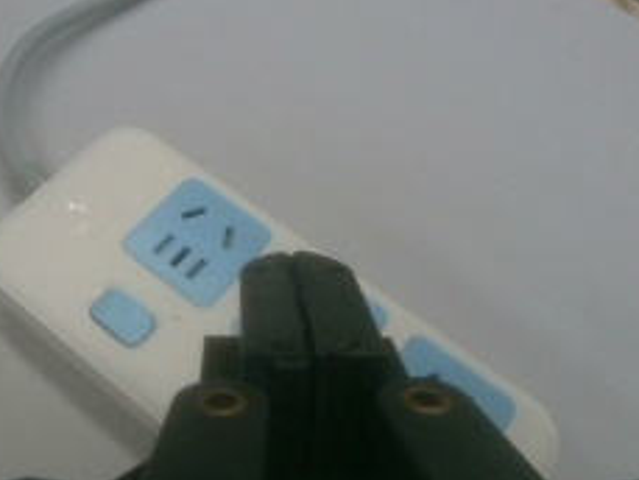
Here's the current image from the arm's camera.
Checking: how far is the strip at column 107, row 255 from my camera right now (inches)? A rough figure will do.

about 7 inches

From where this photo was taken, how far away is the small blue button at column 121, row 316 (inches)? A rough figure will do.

about 6 inches

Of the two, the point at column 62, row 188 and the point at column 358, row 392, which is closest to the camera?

the point at column 358, row 392

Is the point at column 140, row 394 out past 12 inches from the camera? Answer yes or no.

no

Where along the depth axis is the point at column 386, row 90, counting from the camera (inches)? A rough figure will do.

about 11 inches

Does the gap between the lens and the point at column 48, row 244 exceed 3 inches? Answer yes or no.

yes

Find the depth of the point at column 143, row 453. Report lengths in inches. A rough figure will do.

about 7 inches

